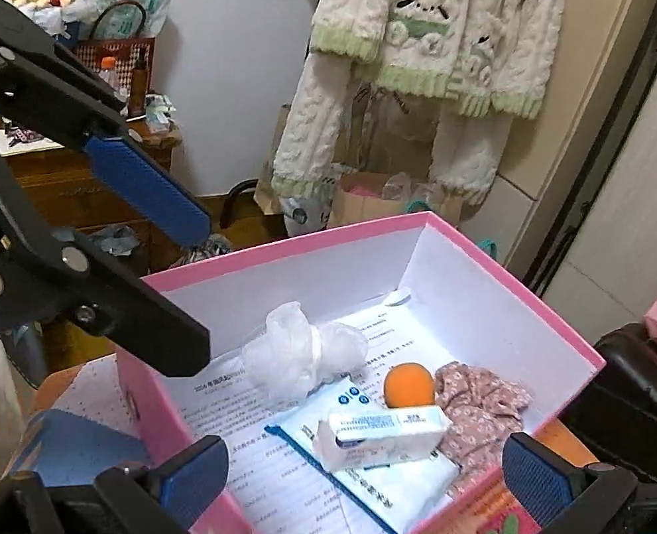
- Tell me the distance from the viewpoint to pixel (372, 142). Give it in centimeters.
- 155.8 cm.
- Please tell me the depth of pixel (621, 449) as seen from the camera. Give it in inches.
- 30.2 in.
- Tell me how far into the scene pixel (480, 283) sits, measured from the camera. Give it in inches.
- 16.3 in.
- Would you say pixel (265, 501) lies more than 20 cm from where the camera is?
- Yes.
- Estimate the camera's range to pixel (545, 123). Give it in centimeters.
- 112.7 cm.
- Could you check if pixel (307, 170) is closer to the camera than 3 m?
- Yes.
